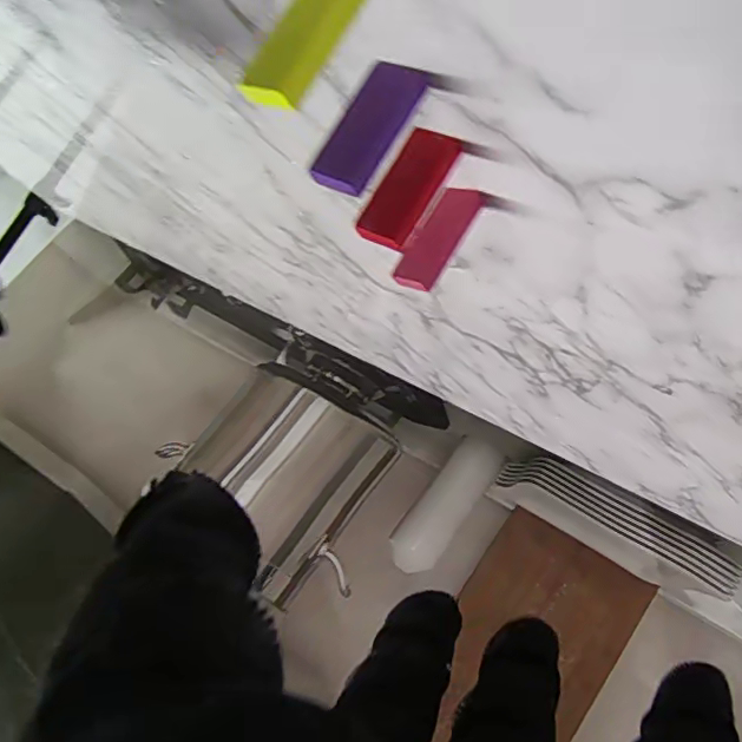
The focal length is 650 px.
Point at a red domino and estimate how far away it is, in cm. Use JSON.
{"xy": [431, 150], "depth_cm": 22.4}
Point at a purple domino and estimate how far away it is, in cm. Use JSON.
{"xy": [394, 87], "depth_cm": 19.9}
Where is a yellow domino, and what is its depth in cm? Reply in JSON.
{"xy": [295, 52], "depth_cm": 16.7}
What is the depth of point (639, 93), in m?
0.16
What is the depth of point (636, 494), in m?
0.60
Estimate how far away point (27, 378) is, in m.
0.95
